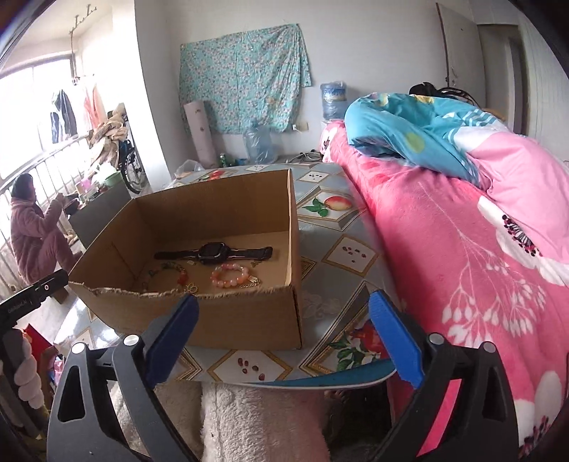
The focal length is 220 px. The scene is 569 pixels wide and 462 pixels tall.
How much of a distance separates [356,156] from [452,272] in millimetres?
447

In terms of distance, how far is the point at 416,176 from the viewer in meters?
0.409

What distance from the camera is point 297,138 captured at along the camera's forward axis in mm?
2149

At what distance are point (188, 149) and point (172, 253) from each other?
210.8 cm

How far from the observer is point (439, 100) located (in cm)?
54.3

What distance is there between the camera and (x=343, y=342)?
8.04 inches

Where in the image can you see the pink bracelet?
[229,275]

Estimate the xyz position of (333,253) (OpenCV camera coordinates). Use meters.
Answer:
(0.076, 0.027, 0.315)

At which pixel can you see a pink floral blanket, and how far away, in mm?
(462, 270), 204 mm

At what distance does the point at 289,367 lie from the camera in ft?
0.645

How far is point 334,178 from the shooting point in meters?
0.512

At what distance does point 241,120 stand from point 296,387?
7.586 ft

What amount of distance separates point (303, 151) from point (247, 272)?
2.167 meters

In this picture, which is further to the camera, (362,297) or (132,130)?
(132,130)

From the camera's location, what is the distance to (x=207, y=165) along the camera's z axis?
82.28 inches

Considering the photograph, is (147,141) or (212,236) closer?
(212,236)

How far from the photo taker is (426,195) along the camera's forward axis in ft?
1.134

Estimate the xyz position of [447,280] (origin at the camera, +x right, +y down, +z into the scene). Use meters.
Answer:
(0.204, 0.056, 0.208)
